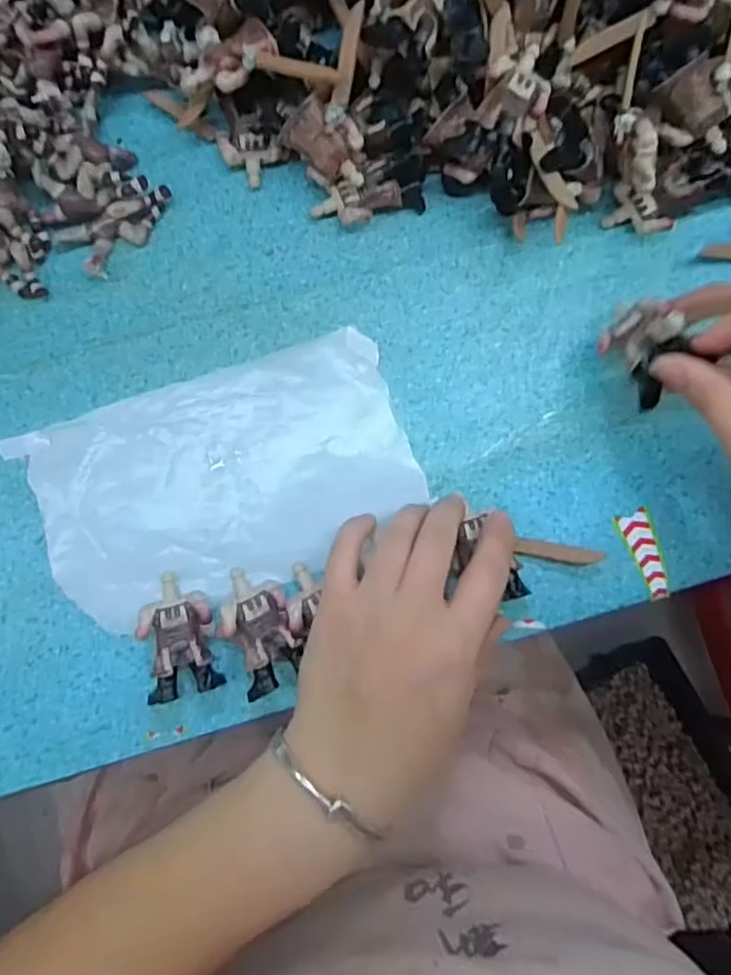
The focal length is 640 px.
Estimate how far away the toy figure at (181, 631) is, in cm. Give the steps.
Edge pixels: (173, 574), (198, 691)
Actual span ≈ 6.0 cm
Span in the image = √((198 − 173)² + (691 − 574)²) = 120 px
Distance from the camera = focal length × actual span / span in the image = 640 × 6.0 / 120 = 32.0 cm
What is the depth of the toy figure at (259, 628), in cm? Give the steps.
Edge pixels: (232, 572), (278, 685)
Actual span ≈ 6.2 cm
Span in the image = √((278 − 232)² + (685 − 572)²) = 122 px
Distance from the camera = focal length × actual span / span in the image = 640 × 6.2 / 122 = 32.5 cm
